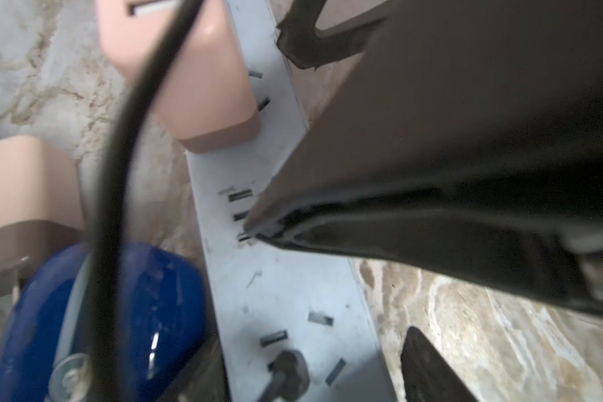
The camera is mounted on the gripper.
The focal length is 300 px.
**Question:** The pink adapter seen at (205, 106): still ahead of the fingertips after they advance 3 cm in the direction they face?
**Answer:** no

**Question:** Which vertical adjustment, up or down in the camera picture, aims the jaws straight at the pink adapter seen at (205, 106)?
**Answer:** up

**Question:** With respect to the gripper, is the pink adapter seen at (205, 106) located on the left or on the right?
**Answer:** left

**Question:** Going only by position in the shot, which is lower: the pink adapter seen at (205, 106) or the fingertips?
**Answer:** the fingertips

